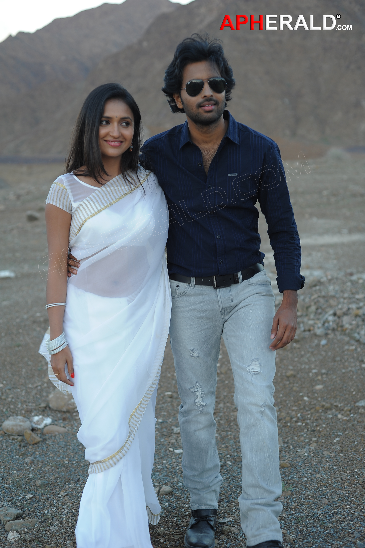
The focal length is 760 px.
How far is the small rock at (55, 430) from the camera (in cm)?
383.5
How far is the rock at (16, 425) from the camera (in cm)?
384.0
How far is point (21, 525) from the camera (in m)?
2.831
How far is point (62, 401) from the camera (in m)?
4.185
